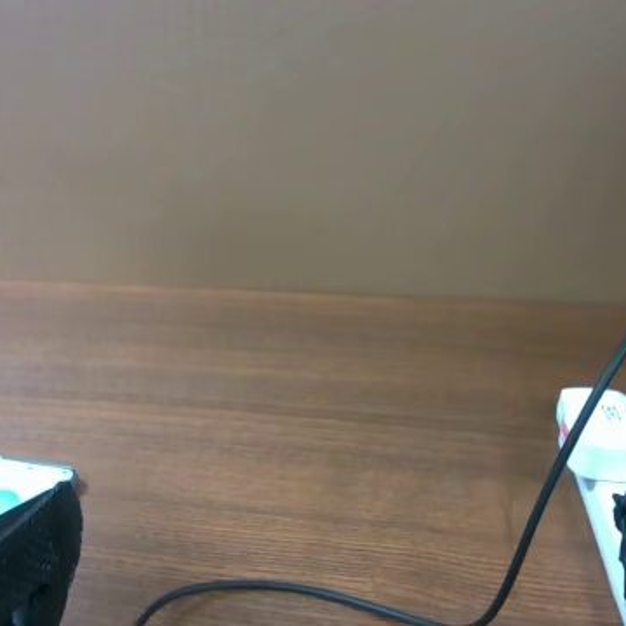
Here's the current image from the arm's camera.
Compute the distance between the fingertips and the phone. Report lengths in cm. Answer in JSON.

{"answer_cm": 35.0}

